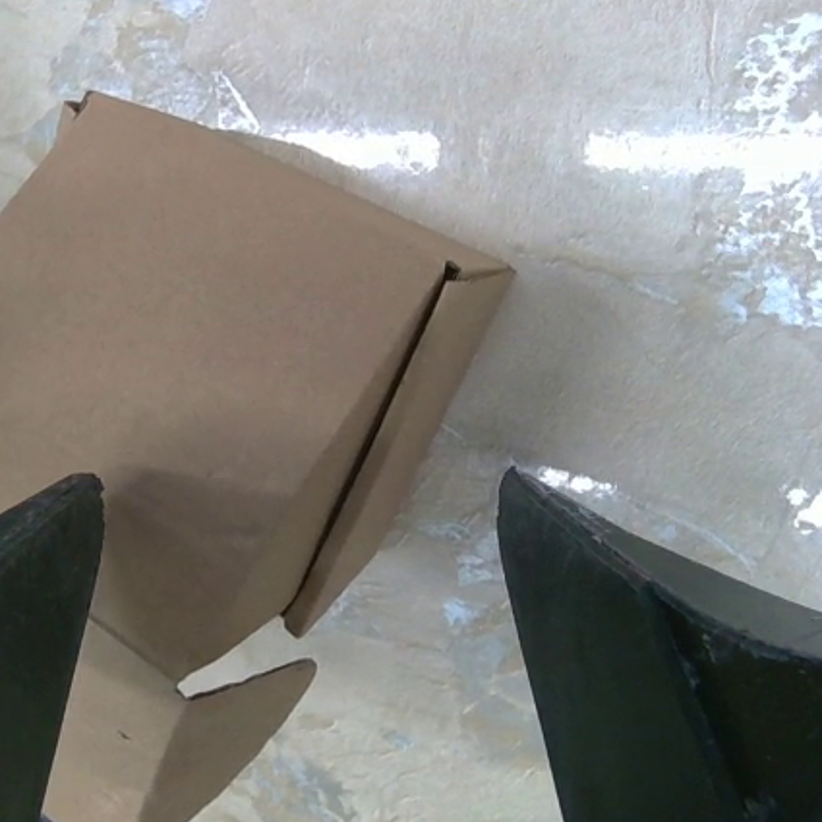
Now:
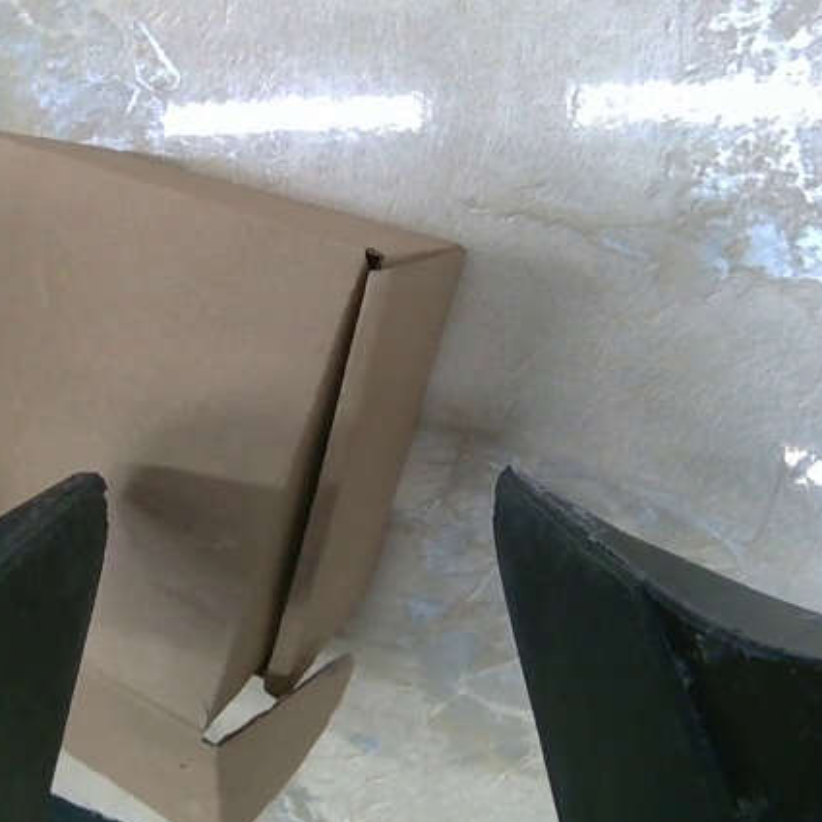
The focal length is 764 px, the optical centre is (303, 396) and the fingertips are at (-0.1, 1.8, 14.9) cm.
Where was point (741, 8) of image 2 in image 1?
[763, 93]
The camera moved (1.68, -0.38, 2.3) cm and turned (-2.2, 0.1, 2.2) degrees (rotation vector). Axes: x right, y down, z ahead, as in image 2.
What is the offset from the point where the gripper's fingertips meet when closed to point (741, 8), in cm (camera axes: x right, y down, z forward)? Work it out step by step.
Same point in image 1: (763, 93)
Lens distortion: small
Corrected for the turn = (763, 93) rotated by (2.2, -0.1, -2.2) degrees = (756, 41)
Parallax in y = 41 - 8 = 33 px
Pixels from centre = 41 - 396 = -355 px
Depth = (focal length * move down - pixels from centre * move ahead) / parallax = (764 * (-0.38) - (-355) * 2.3) / 33 = (-290.32 - (-816.5)) / 33 = 526.18 / 33 = 15.9 cm
Right of the camera ≈ 9.3 cm
Down from the camera ≈ -8.2 cm
Offset = (right, down, depth) - fingertips = (9.3, -8.2, 15.9) - (-0.1, 1.8, 14.9) = (9.4, -10.0, 1.0) cm
Would the fingertips close on that exact spot? no
